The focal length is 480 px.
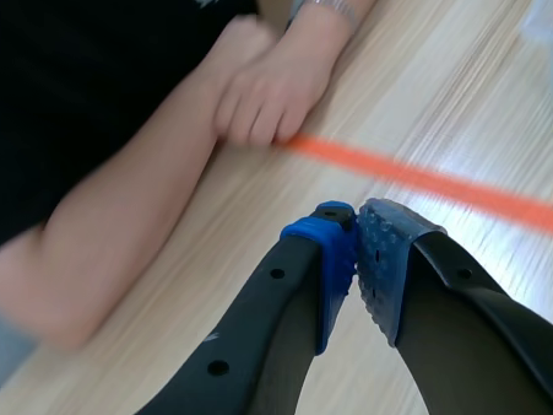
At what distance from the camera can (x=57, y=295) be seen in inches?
14.88

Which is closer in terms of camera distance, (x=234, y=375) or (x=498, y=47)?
(x=234, y=375)

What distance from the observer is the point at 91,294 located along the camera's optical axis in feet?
1.28

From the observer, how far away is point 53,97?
432 mm

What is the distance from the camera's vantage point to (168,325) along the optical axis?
1.249ft

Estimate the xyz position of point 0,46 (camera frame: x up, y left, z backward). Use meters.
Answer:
(0.130, 0.220, -0.402)

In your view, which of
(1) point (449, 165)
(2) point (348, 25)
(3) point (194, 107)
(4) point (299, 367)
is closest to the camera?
(4) point (299, 367)

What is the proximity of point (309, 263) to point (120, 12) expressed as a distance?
17.79 inches

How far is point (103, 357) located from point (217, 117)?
22.2cm

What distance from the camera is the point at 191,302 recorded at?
1.258 ft

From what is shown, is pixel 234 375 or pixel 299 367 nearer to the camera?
pixel 234 375

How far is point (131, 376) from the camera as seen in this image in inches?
14.52

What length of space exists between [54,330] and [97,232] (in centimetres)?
8.0

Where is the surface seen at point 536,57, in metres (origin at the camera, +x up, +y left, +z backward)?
(0.117, -0.203, -0.357)

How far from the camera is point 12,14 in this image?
0.41 meters

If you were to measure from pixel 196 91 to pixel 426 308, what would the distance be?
38.5 cm

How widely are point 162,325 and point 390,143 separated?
0.752 feet

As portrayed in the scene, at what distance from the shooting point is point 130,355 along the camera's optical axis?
38.2 cm

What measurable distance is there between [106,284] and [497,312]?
368mm

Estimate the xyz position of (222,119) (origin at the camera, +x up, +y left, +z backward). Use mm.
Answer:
(79, 48, -440)

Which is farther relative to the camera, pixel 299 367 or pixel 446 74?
pixel 446 74

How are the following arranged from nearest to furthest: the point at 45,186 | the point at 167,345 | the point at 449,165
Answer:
the point at 449,165, the point at 167,345, the point at 45,186

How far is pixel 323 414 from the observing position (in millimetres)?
277
